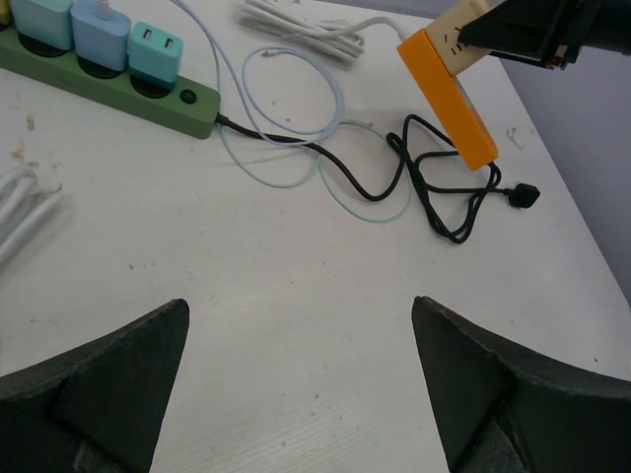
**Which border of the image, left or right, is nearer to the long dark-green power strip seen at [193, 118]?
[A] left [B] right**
A

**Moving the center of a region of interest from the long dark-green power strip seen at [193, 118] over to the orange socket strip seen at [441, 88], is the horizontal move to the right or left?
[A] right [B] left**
A

